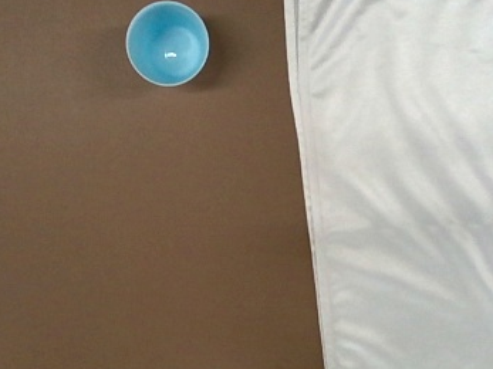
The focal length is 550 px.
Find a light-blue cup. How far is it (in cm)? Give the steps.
Location: (166, 36)
Edge pixels: (167, 0), (167, 85)
Apparent size = 85 − 0 = 85 px
True size ≈ 8.8 cm
Distance = focal length × true size ÷ apparent size = 550 × 8.8 ÷ 85 = 56.9 cm
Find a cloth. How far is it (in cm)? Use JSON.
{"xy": [482, 40], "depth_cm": 58.4}
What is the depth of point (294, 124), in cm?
60.3
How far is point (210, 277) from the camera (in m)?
0.64
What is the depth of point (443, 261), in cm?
62.9
